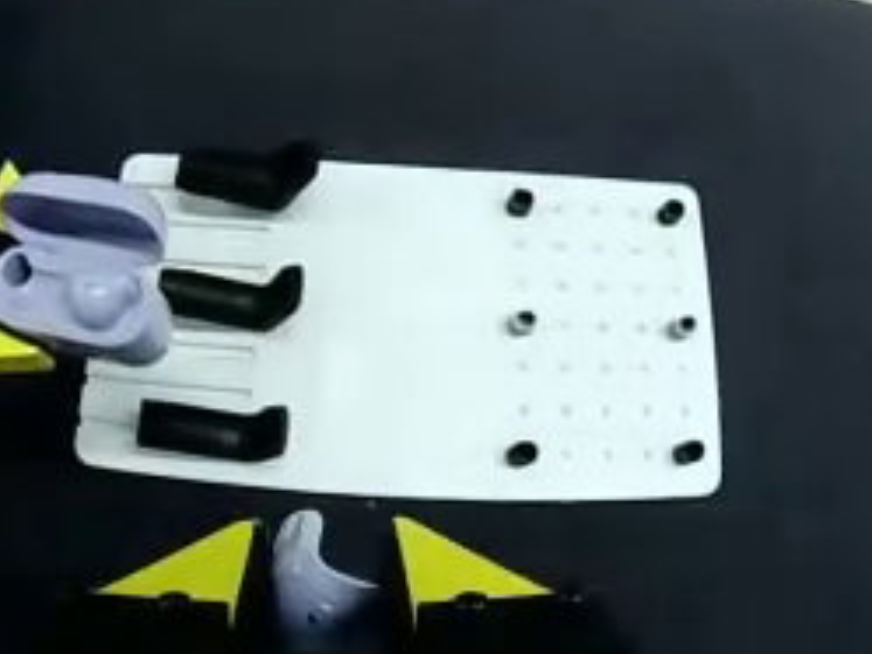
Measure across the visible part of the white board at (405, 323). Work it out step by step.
Physical size ≈ 15.5 cm
Edge pixels: (396, 494), (414, 169)
Apparent size = √((414 − 396)² + (494 − 169)²) = 325 px
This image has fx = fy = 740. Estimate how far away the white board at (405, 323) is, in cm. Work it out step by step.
Depth = focal length × physical size ÷ apparent size = 740 × 15.5 ÷ 325 = 35.3 cm
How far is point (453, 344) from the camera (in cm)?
33.1
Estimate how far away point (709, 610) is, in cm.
28.8
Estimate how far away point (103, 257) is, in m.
0.182
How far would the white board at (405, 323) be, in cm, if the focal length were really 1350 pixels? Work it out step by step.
Depth = focal length × physical size ÷ apparent size = 1350 × 15.5 ÷ 325 = 64.4 cm
